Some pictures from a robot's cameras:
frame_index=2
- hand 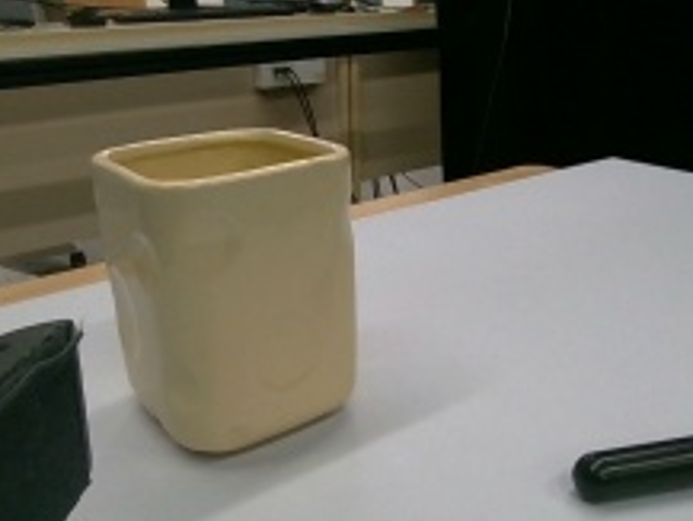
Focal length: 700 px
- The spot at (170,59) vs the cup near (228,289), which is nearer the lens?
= cup near (228,289)
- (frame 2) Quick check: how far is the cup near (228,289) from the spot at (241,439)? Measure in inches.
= 2.4
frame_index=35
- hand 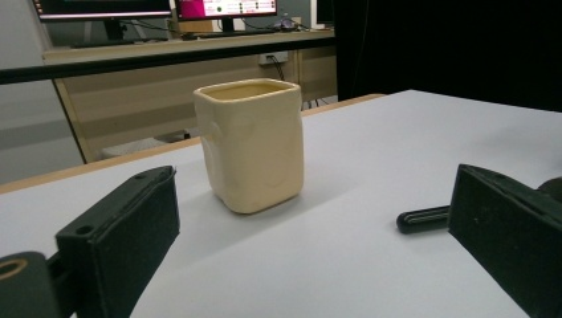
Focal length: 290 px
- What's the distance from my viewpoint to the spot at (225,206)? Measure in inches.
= 11.3
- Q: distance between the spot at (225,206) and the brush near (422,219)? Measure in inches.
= 7.0
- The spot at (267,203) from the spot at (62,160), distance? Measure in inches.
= 52.1
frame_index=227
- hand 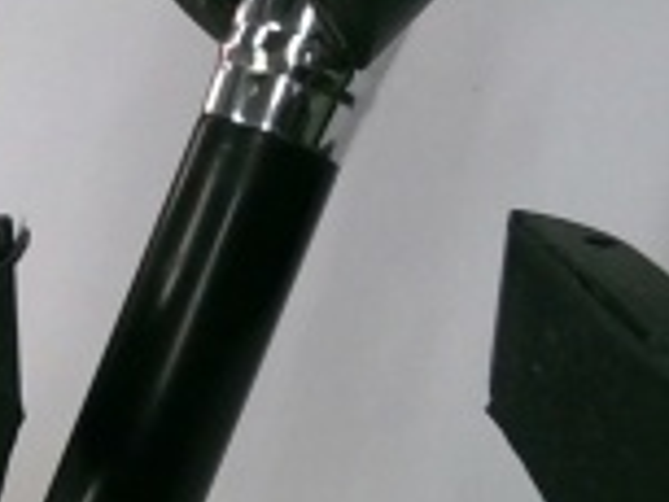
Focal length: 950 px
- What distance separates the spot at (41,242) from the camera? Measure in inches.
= 12.5
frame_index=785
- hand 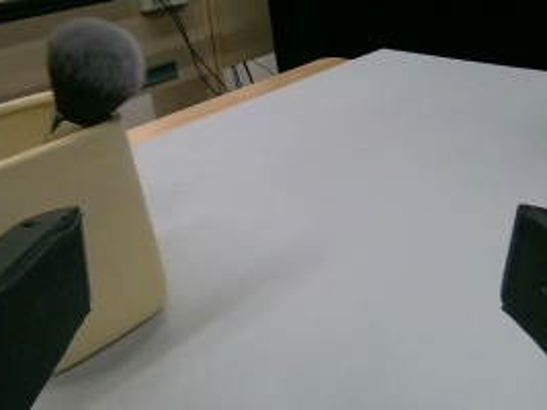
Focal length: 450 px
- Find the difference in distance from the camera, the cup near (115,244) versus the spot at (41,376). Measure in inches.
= 4.8
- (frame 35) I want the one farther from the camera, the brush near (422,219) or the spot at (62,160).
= spot at (62,160)
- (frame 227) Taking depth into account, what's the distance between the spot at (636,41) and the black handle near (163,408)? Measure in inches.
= 5.5
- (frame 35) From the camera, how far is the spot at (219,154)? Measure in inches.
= 9.6
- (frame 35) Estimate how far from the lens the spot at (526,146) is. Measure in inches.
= 14.4
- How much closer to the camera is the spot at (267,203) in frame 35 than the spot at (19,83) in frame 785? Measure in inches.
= 38.9
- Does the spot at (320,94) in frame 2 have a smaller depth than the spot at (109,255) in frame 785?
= No
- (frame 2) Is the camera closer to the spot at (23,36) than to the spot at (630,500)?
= No
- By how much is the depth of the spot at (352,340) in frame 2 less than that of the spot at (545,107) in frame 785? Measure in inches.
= 5.4
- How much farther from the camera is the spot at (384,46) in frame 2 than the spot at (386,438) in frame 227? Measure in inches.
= 48.9
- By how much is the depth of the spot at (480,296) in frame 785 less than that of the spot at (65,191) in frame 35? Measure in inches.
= 4.4
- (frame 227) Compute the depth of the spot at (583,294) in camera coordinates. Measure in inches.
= 3.5
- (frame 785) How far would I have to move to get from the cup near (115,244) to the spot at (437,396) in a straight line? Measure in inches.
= 5.9
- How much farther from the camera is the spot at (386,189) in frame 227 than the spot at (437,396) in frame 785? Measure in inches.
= 1.6
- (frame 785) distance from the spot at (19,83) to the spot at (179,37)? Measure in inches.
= 21.9
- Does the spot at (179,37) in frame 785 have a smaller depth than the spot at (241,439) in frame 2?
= No
